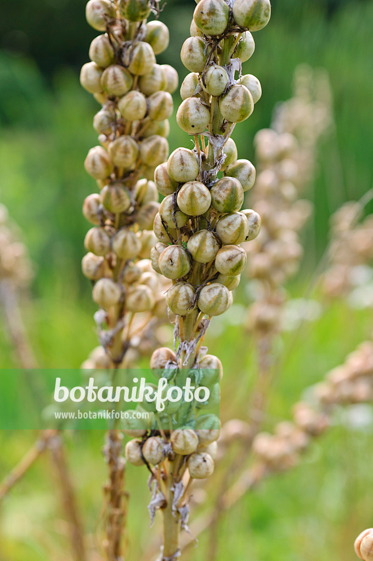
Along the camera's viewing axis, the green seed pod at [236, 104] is 27 cm out.
